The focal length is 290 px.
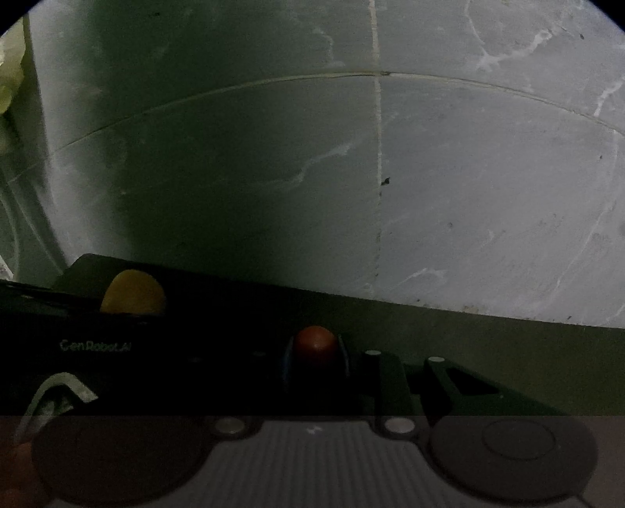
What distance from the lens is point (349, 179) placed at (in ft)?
0.45

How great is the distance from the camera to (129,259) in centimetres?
24.5

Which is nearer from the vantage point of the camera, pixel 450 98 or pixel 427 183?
pixel 450 98

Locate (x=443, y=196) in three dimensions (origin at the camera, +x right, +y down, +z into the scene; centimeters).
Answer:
(6.1, -3.4, 12.7)

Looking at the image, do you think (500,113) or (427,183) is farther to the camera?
(427,183)

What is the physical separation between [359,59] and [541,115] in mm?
84

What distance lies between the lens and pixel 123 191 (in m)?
0.19

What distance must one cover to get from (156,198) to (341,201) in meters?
0.14

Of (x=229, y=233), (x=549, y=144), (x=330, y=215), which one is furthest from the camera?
(x=229, y=233)

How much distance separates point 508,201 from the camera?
116 millimetres

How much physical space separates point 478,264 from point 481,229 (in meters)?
0.02

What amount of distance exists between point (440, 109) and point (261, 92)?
8.2cm

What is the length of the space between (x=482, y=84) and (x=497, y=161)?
3.6 cm

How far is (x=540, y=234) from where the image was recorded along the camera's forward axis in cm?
12.0

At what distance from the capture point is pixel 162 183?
6.75 inches

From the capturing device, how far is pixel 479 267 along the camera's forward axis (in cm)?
14.6

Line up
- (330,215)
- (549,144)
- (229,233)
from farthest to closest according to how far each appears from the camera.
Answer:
(229,233) → (330,215) → (549,144)

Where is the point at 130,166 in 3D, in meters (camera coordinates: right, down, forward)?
(-0.137, -0.073, 0.169)

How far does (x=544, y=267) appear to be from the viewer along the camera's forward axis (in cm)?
13.1

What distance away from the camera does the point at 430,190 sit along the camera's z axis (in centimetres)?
12.8

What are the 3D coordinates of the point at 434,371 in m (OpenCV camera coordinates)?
(0.035, 0.032, 0.078)

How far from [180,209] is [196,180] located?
0.03 m
